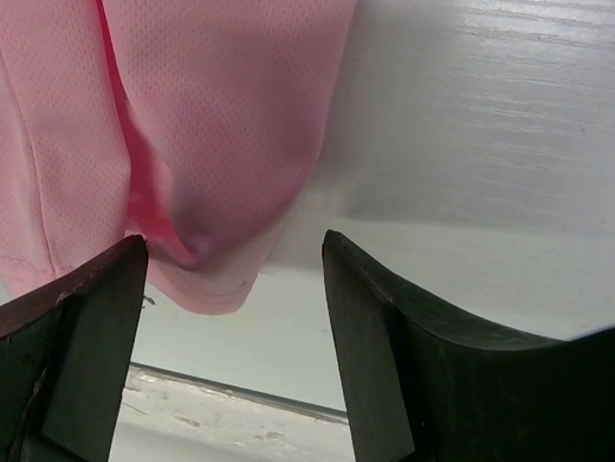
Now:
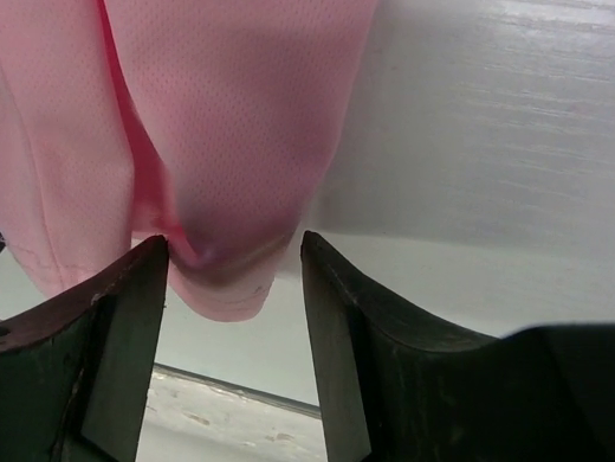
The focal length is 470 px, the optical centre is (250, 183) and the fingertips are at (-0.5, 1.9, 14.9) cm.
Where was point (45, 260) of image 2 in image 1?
[41, 263]
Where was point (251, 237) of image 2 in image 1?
[240, 232]
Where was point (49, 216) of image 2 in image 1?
[47, 217]
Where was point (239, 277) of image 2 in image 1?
[226, 273]
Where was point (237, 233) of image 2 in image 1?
[228, 228]
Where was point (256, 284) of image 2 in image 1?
[241, 279]
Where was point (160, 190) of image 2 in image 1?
[154, 188]
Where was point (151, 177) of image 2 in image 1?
[146, 176]
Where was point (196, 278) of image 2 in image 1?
[186, 274]
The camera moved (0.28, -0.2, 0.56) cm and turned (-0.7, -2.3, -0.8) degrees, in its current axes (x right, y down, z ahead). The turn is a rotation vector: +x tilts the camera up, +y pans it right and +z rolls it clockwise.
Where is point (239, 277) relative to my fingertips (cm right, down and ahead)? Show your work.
In image 1: (226, 273)
Lens distortion: small
Without the rotation = (226, 273) rotated by (0.7, 2.3, 0.8) degrees = (244, 267)
Shift in y = 267 - 277 = -10 px
Pixels from centre = 267 - 183 = 84 px
Depth = (focal length · move down - pixels from centre · move ahead) / shift = (470 · (-0.2) - 84 · 0.56) / (-10) = (-94 - 47.04) / (-10) = -141.04 / (-10) = 14.1 cm
Right of the camera = (x - centre x) · depth / focal length = (239 - 250) · 14.1 / 470 = -0.3 cm
Down from the camera = (y - centre y) · depth / focal length = (277 - 183) · 14.1 / 470 = 2.8 cm
Offset = (right, down, depth) - fingertips = (-0.3, 2.8, 14.1) - (-0.5, 1.9, 14.9) = (0.2, 0.9, -0.8) cm
Would closing now pinch that exact spot? yes
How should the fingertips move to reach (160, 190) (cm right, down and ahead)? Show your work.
In image 1: (154, 188)
Lens distortion: small, but the point shifts too little to triangulate reliably
Depth by eye ≈ 13.5 cm
Right of the camera = (x - centre x) · depth / focal length = (160 - 250) · 13.5 / 470 = -2.6 cm
Down from the camera = (y - centre y) · depth / focal length = (190 - 183) · 13.5 / 470 = 0.2 cm
Offset = (right, down, depth) - fingertips = (-2.6, 0.2, 13.5) - (-0.5, 1.9, 14.9) = (-2.1, -1.7, -1.4) cm
Would closing now pinch that exact spot? no
